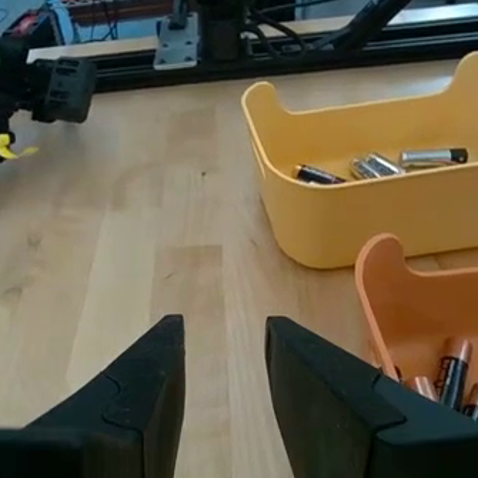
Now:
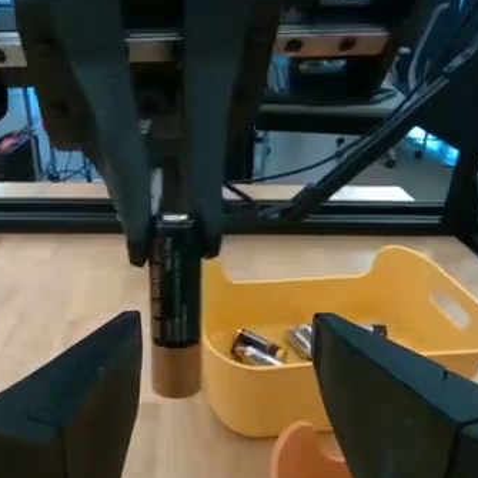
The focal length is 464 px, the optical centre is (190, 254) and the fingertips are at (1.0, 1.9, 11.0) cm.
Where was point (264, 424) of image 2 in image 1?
[335, 253]
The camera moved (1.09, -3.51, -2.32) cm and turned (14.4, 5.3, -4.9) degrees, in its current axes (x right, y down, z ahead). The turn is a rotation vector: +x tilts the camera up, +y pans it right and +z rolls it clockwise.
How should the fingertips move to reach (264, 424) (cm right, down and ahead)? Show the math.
Same point in image 1: (335, 253)
Lens distortion: small
Corrected for the turn = (335, 253) rotated by (-14.4, -5.3, 4.9) degrees = (288, 381)
Shift in y = 381 - 424 = -43 px
Pixels from centre = 381 - 254 = 127 px
Depth = (focal length * move down - pixels from centre * move ahead) / shift = (464 * (-3.51) - 127 * (-2.32)) / (-43) = (-1628.64 - (-294.64)) / (-43) = -1334 / (-43) = 31.0 cm
Right of the camera = (x - centre x) * depth / focal length = (264 - 190) * 31.0 / 464 = 4.9 cm
Down from the camera = (y - centre y) * depth / focal length = (424 - 254) * 31.0 / 464 = 11.4 cm
Offset = (right, down, depth) - fingertips = (4.9, 11.4, 31.0) - (1.0, 1.9, 11.0) = (3.9, 9.5, 20.0) cm
Is that point where the fingertips would close? no
